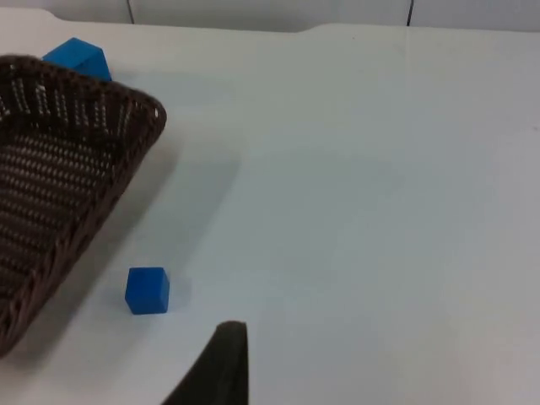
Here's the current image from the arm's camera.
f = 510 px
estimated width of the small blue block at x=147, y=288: 3.6 centimeters.
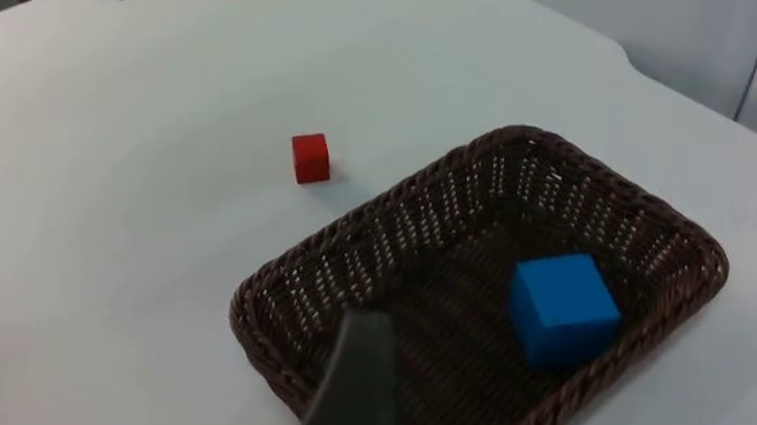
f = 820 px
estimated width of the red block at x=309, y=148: 2.8 centimeters.
